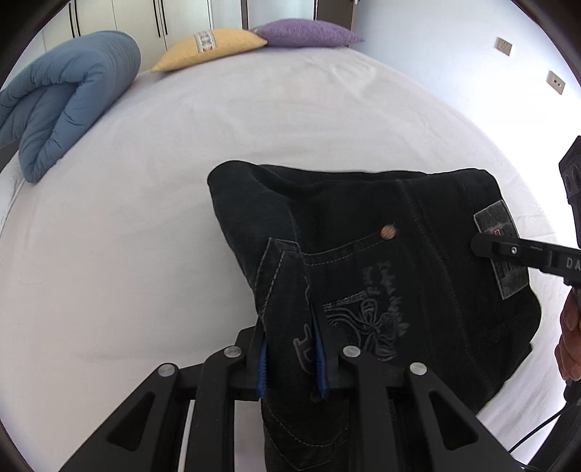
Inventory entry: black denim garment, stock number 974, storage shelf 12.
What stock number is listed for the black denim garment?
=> 974
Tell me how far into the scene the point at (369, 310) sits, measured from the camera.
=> 12.6 centimeters
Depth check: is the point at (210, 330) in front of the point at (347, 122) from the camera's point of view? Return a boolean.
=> true
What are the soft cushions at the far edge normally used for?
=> Resting or supporting the head or back
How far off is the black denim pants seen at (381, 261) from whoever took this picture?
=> 13.8 centimeters
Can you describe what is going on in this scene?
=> A black denim garment with a stitched pocket is spread over a white surface that looks like a bed, with cushions near the far edge. Dark gripper jaws reach in from the bottom, and another black gripping tool touches the garment from the right, with part of a hand beside it.
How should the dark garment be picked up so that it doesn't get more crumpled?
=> Grip two opposite edges and lift gently
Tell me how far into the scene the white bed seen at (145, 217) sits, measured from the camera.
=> 19.9 centimeters
